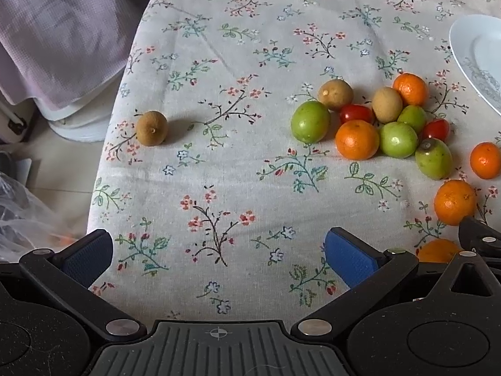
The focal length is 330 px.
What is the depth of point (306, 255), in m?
0.206
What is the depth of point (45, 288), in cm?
7.2
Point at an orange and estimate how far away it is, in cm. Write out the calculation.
Position in the image: (356, 137)
Edges: (357, 119), (357, 160)
Apparent size = 160 − 119 = 41 px
True size ≈ 3.0 cm
Distance = focal length × true size ÷ apparent size = 330 × 3.0 ÷ 41 = 24.1 cm
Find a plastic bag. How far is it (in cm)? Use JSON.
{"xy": [12, 222], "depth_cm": 42.6}
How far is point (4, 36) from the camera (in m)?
0.455
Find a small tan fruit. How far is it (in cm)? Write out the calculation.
Position in the image: (151, 127)
Edges: (150, 111), (154, 145)
Apparent size = √((154 − 150)² + (145 − 111)²) = 34 px
True size ≈ 2.8 cm
Distance = focal length × true size ÷ apparent size = 330 × 2.8 ÷ 34 = 27.2 cm
